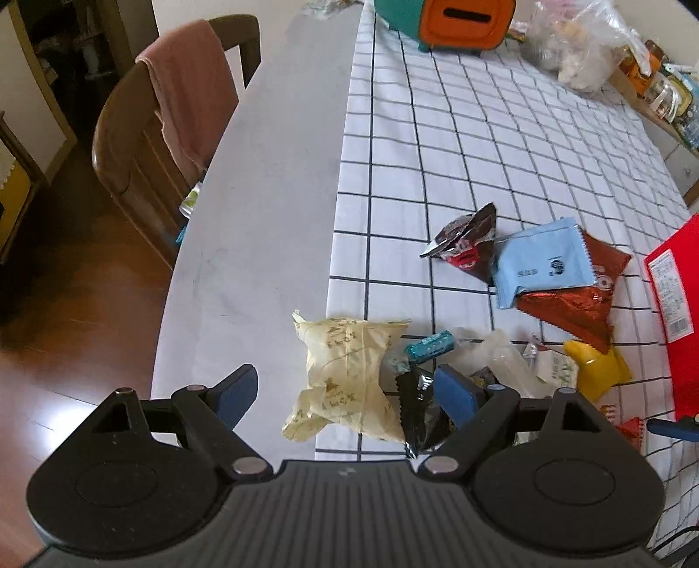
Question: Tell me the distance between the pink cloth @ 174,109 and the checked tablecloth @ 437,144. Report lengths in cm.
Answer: Approx. 39.6 cm.

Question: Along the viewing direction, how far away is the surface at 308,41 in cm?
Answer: Approx. 38.9 cm.

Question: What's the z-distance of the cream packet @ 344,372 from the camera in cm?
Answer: Approx. 16.1 cm.

